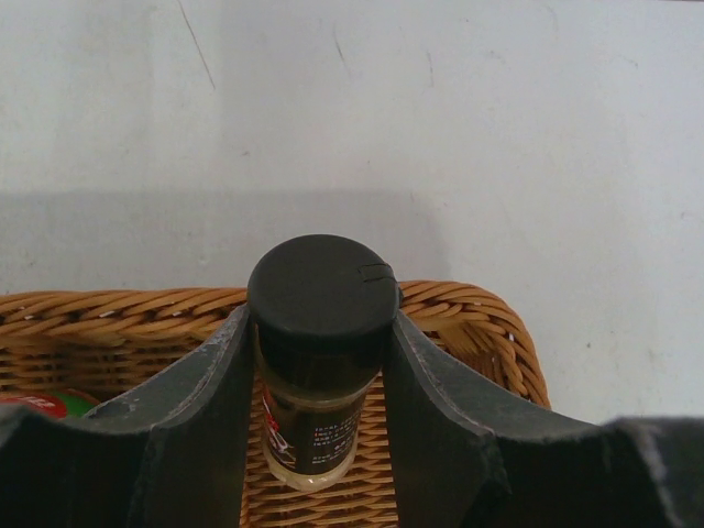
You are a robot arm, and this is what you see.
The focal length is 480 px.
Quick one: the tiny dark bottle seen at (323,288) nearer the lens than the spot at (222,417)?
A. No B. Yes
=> A. No
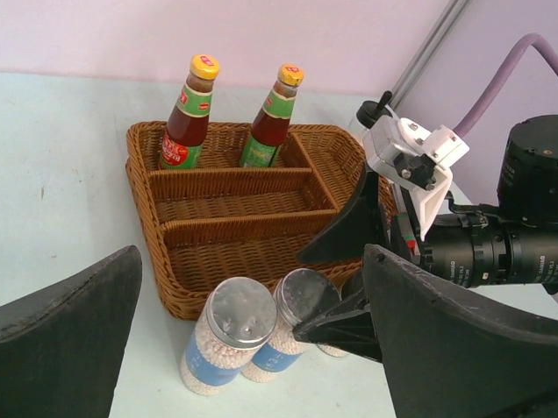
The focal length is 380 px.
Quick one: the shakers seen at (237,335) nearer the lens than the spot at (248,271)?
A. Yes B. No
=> A. Yes
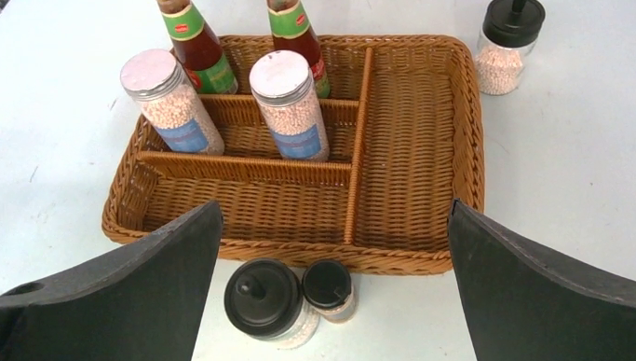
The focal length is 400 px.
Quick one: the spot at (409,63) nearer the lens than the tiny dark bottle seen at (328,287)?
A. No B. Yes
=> A. No
